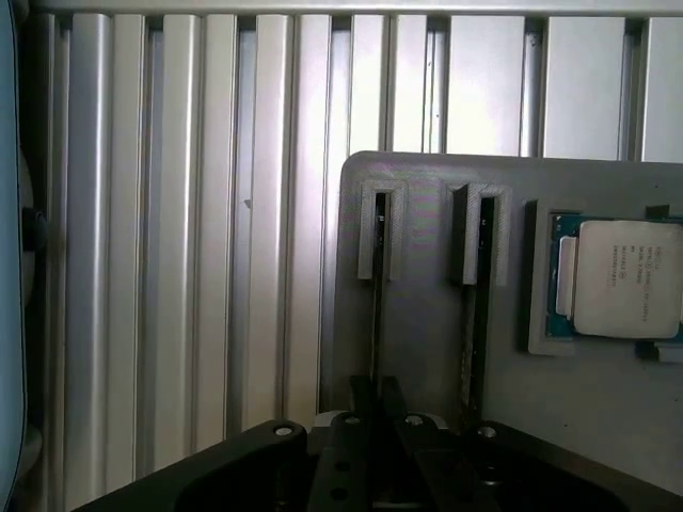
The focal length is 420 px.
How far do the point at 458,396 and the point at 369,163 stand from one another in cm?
9.9

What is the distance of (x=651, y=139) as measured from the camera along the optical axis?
16.8cm

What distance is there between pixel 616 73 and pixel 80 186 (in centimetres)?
23.1

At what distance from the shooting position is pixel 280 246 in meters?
0.179

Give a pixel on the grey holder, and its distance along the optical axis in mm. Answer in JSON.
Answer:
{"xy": [427, 331], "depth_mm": 167}

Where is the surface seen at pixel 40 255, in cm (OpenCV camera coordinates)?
(-13.3, -0.2, 18.4)

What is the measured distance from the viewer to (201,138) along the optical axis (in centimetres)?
18.1

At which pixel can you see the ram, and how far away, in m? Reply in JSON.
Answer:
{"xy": [376, 304], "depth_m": 0.164}

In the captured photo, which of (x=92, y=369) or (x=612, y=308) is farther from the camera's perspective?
(x=92, y=369)

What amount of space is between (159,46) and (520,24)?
0.154 m

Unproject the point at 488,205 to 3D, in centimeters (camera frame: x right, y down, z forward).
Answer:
(5.1, -1.9, 14.5)

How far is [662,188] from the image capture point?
162 millimetres

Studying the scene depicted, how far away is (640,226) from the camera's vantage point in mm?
149

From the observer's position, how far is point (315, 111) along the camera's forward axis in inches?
6.98

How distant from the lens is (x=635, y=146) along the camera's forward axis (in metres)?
0.171

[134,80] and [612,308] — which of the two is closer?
[612,308]

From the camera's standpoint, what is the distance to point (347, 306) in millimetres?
170

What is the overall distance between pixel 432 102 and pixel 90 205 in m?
0.154
